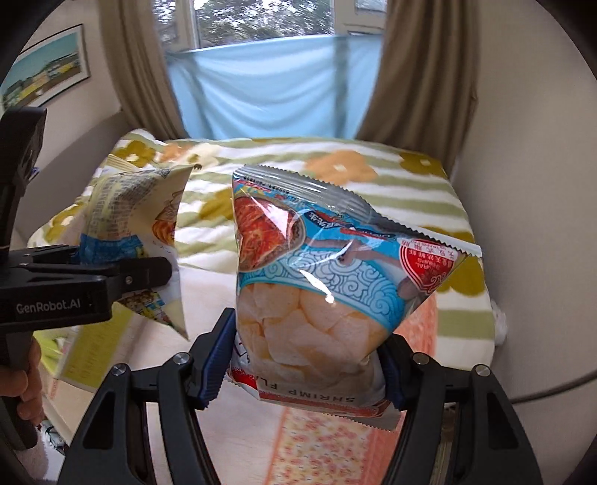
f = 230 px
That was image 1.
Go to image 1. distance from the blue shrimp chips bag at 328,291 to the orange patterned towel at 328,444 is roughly 22.7 centimeters
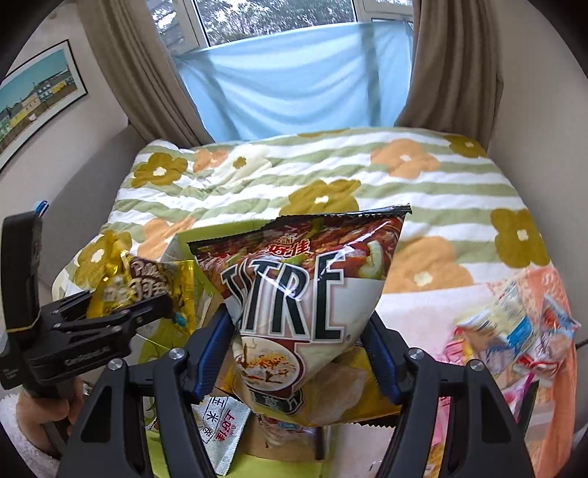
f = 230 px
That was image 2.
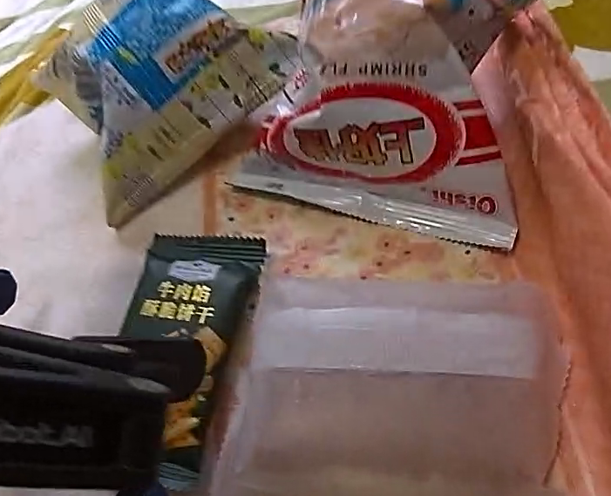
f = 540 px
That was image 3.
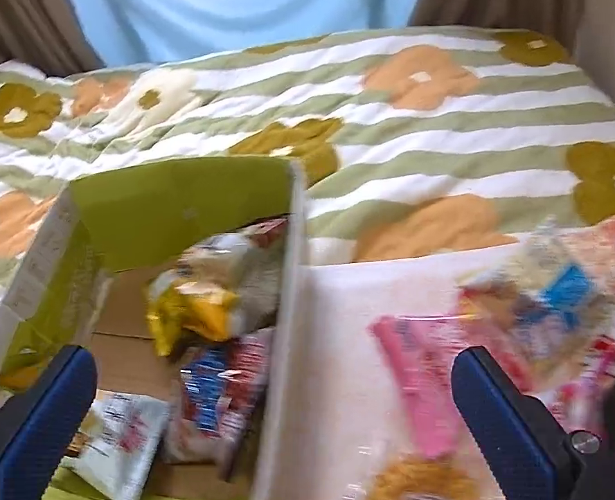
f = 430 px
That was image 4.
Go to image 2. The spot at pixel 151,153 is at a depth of 94.2 centimeters.
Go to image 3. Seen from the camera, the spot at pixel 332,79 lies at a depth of 17.9 centimeters.
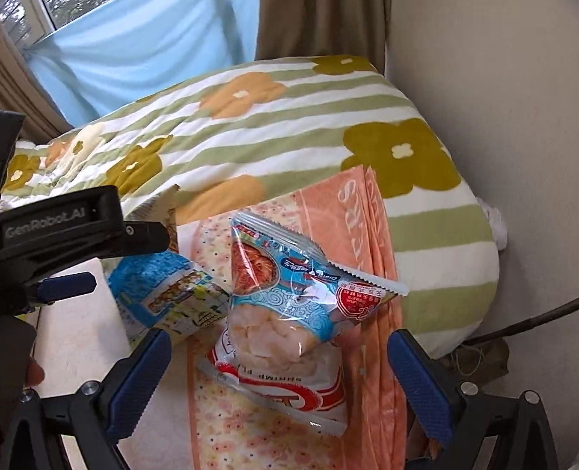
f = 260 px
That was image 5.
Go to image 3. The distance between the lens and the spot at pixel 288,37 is 22.2 centimeters.
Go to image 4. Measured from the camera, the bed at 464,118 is 81.0 centimeters away.
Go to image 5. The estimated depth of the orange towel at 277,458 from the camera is 13.0 centimeters.
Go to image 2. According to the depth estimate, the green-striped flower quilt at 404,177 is 68.5 centimeters from the camera.
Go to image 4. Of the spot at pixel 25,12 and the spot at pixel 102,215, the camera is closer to the spot at pixel 102,215.
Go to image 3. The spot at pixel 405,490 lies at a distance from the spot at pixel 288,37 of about 18.5 centimeters.
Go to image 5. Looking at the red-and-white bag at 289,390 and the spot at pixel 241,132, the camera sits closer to the red-and-white bag at 289,390.
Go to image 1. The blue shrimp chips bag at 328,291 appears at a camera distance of 7.7 centimeters.
